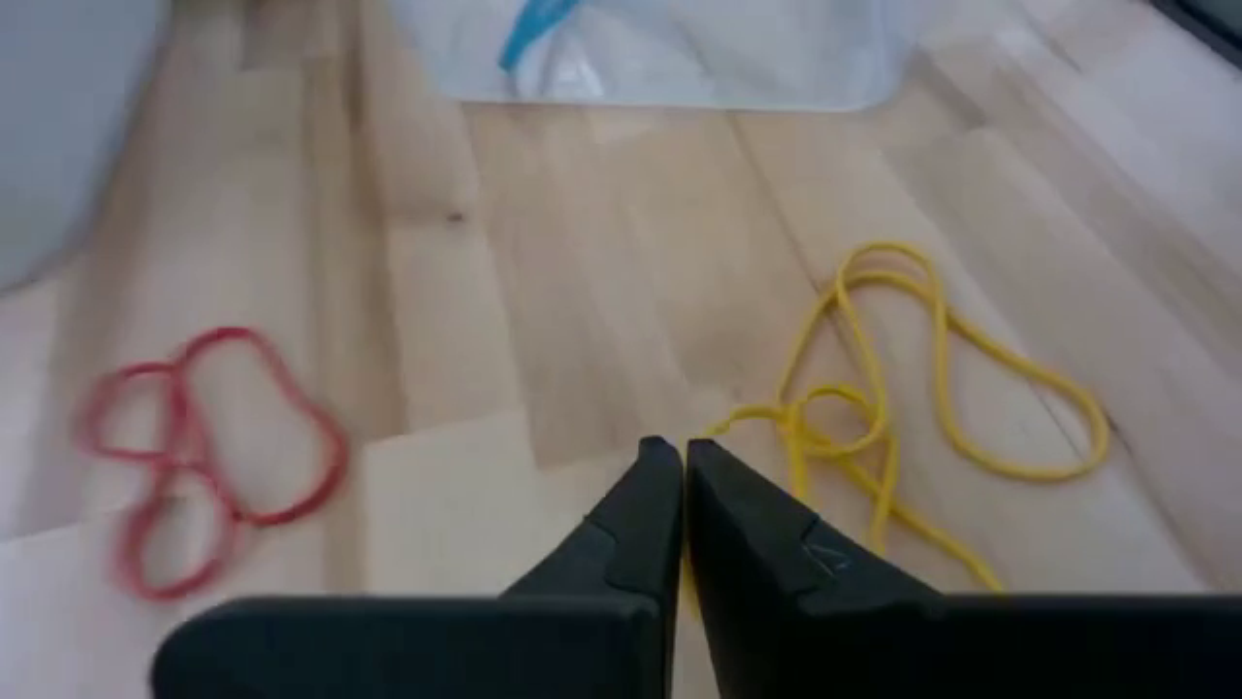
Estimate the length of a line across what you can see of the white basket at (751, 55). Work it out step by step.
Physical size ≈ 19.2 cm
Edges: (422, 55), (909, 55)
Size in the image = 909 − 422 = 487 px
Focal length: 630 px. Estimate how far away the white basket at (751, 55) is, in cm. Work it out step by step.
Distance from the camera = focal length × physical size ÷ size in the image = 630 × 19.2 ÷ 487 = 24.8 cm
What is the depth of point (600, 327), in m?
0.18
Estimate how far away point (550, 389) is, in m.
0.17
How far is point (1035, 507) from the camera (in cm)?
14.6
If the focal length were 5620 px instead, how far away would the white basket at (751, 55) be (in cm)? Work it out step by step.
Distance from the camera = focal length × physical size ÷ size in the image = 5620 × 19.2 ÷ 487 = 221.6 cm
